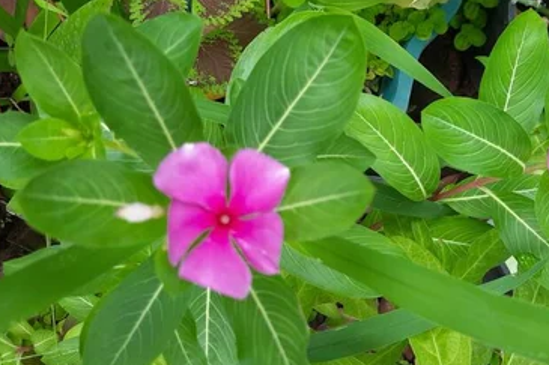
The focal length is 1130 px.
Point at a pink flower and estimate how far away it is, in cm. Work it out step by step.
Pixel: (223, 215)
Edges: (208, 143), (239, 298)
Size in the image = √((239 − 208)² + (298 − 143)²) = 158 px
True size ≈ 4.8 cm
Distance = focal length × true size ÷ size in the image = 1130 × 4.8 ÷ 158 = 34.3 cm
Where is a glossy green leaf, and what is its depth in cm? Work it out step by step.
Pixel: (137, 89)
Edges: (90, 20), (175, 147)
Size in the image = √((175 − 90)² + (147 − 20)²) = 153 px
True size ≈ 4.8 cm
Distance = focal length × true size ÷ size in the image = 1130 × 4.8 ÷ 153 = 35.5 cm
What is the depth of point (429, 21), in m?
0.664
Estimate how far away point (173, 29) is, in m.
0.402
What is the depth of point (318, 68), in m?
0.368
